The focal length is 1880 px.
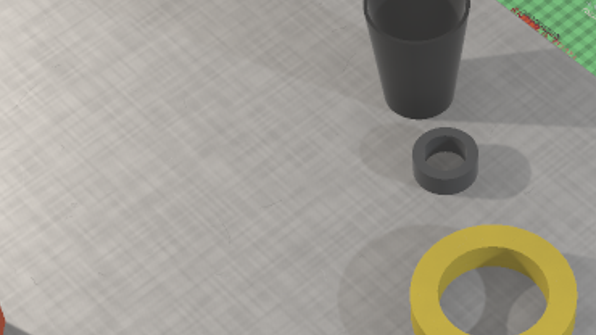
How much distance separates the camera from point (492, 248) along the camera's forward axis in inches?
50.97

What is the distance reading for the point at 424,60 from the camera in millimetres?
1330

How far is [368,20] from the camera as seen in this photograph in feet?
4.363

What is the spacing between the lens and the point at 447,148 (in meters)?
1.374

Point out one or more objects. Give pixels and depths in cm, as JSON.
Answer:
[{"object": "cup", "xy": [418, 15], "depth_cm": 138.9}]

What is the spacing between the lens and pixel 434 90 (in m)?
1.367

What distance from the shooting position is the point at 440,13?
1380 mm

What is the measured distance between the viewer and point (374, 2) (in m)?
1.357
